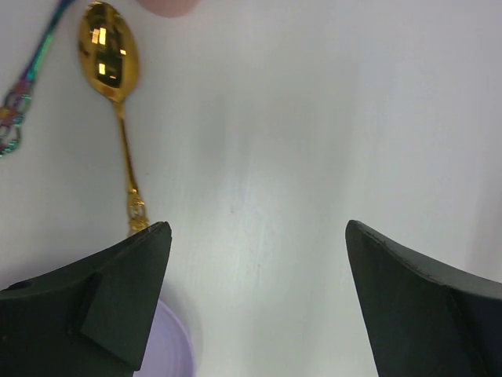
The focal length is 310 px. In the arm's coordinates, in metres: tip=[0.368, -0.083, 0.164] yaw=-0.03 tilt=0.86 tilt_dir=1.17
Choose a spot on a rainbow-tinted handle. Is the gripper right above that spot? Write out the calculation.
Rainbow-tinted handle: at (23, 86)
Where the gripper would land: (197, 197)
Error right in the picture ≈ -0.129 m
Error up in the picture ≈ 0.089 m
Picture right, in the arm's axes = (cos(yaw), sin(yaw)) = (cos(-0.03), sin(-0.03)) = (1.000, -0.030)
Picture up, in the arm's axes = (-sin(yaw), cos(yaw)) = (0.030, 1.000)
Move = error right · picture right + error up · picture up = -0.129 · (1.000, -0.030) + 0.089 · (0.030, 1.000) = (-0.126, 0.093) m
Goal = tip + move = (0.368, -0.083) + (-0.126, 0.093) = (0.242, 0.010) m
Distance to move = √((-0.126)² + 0.093²) = 0.157 m
Lined up (within 0.02 m)? 0.157 ≥ 0.02, so no
